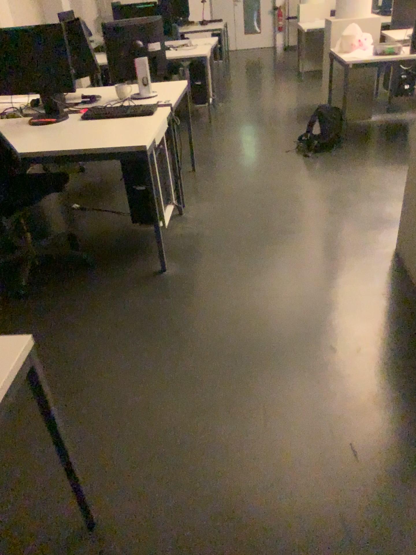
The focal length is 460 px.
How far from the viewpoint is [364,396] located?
1.73m

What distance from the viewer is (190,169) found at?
400 centimetres

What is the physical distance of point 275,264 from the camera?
2.59m

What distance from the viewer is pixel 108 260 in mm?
2816

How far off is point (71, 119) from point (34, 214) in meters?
0.84

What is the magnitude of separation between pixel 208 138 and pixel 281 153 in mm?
944

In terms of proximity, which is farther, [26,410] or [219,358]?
[219,358]

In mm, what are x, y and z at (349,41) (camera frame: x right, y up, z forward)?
(1281, 2080, 4121)

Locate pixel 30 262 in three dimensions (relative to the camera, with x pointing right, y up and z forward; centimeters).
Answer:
(-108, 6, 278)

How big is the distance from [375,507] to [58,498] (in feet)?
3.26

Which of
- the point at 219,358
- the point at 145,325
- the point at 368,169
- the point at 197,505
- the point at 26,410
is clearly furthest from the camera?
the point at 368,169

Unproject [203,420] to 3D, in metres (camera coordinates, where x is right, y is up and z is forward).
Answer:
(-0.01, -0.56, 1.70)

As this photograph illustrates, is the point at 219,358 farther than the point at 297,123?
No

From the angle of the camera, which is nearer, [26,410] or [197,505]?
[197,505]

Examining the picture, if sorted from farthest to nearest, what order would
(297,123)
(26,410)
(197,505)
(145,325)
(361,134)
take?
(297,123) → (361,134) → (145,325) → (26,410) → (197,505)

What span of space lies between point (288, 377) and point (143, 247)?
56.5 inches

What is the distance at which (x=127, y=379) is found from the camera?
6.27 feet

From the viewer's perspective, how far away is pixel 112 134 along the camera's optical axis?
251 cm

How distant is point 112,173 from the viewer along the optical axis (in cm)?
411

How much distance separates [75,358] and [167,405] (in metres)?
0.53

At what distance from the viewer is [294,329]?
2.10 m

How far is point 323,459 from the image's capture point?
4.98 feet

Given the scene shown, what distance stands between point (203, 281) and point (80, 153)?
3.04 ft
